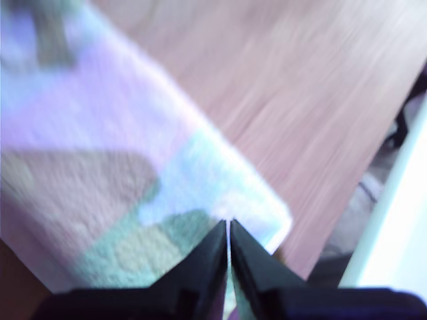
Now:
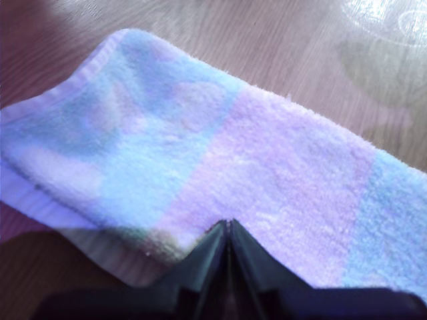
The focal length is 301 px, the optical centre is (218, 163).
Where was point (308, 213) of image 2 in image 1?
[121, 162]
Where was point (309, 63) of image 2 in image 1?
[203, 27]
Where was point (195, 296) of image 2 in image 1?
on the gripper
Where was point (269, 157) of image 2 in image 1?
[106, 108]
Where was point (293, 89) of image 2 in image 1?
[174, 49]
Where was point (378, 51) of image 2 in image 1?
[280, 32]
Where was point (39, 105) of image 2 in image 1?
out of view
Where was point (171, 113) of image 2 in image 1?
[30, 45]
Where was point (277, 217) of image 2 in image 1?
[92, 159]
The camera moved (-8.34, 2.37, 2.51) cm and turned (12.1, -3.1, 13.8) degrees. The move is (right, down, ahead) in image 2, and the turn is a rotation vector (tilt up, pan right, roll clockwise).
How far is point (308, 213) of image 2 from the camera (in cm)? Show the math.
Match in image 1: (121, 162)
Lens distortion: small
Without the rotation = (121, 162) rotated by (-12.1, 3.1, -13.8) degrees = (146, 247)
Shift in x = 146 - 308 = -162 px
Pixels from centre = 146 - 218 = -72 px
Depth = (focal length · move right - pixels from centre · move ahead) / shift = (301 · (-8.34) - (-72) · 2.51) / (-162) = (-2510.34 - (-180.72)) / (-162) = -2329.62 / (-162) = 14.4 cm
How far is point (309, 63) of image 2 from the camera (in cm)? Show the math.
Match in image 1: (203, 27)
Lens distortion: small
Without the rotation = (203, 27) rotated by (-12.1, 3.1, -13.8) degrees = (197, 103)
Shift in x = 197 - 309 = -112 px
Pixels from centre = 197 - 218 = -21 px
Depth = (focal length · move right - pixels from centre · move ahead) / shift = (301 · (-8.34) - (-21) · 2.51) / (-112) = (-2510.34 - (-52.71)) / (-112) = -2457.63 / (-112) = 21.9 cm
